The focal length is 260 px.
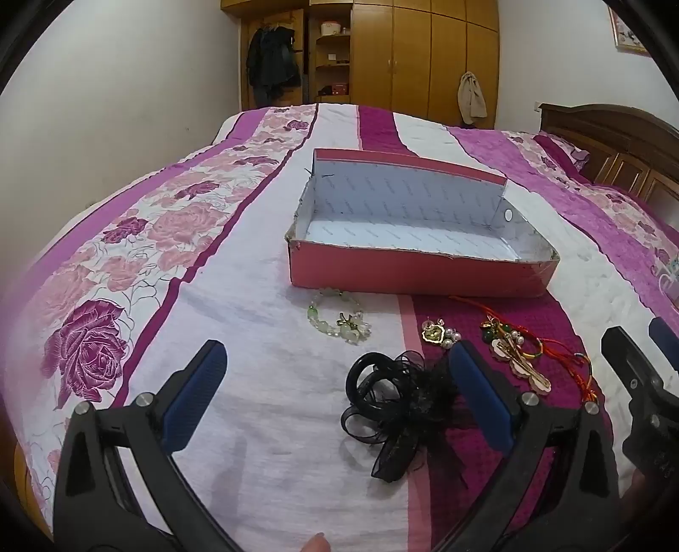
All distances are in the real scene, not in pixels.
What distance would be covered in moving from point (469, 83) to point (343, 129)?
6.729 ft

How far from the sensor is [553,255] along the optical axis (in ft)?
0.673

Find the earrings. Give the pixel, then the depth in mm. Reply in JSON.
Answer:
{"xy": [439, 334], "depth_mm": 183}

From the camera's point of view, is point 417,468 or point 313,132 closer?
point 417,468

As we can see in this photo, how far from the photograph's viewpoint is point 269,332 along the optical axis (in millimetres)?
182

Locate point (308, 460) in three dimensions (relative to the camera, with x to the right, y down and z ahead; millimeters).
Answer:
(-14, 103, 114)

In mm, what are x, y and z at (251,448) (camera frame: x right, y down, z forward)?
(-47, 100, 116)

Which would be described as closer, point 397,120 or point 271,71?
point 397,120

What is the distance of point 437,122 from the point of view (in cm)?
222.5

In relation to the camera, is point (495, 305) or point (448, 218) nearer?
point (495, 305)

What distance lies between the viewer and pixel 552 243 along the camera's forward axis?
30.6cm

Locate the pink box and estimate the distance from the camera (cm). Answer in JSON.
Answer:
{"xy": [420, 272], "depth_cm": 20.2}

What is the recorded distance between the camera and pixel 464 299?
21.3 centimetres

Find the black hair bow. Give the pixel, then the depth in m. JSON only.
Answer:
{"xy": [398, 399], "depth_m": 0.122}

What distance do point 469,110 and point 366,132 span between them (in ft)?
6.285

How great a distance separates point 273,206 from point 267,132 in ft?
2.684

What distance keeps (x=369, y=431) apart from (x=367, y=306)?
102mm

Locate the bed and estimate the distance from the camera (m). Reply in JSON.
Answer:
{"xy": [263, 382], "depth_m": 0.150}

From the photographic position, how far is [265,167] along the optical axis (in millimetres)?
513

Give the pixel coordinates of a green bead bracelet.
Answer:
[336, 315]

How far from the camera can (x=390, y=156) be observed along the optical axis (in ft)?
0.976

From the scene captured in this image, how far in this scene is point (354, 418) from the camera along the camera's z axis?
0.442ft
